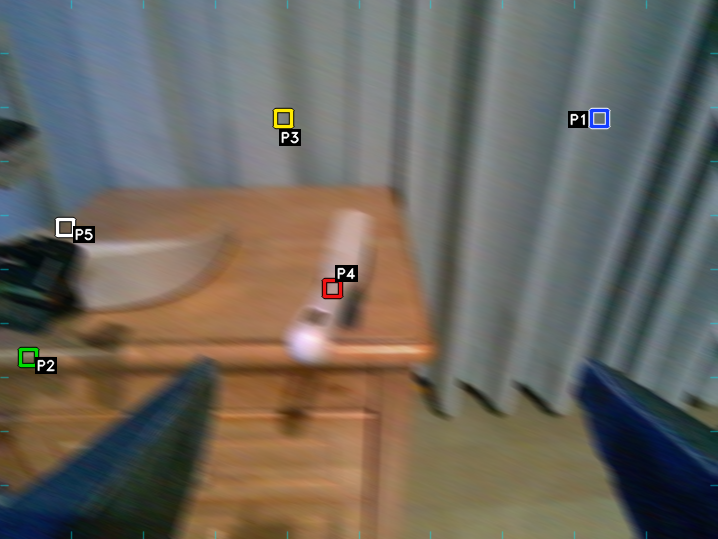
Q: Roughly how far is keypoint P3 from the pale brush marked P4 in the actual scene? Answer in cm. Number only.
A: 45.5
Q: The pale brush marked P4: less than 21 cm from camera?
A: no
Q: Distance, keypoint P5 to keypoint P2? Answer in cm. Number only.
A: 29.0
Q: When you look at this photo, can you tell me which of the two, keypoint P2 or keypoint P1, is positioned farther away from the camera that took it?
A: keypoint P1
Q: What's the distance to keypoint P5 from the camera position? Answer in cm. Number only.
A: 61.5
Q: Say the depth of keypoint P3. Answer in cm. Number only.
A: 70.1
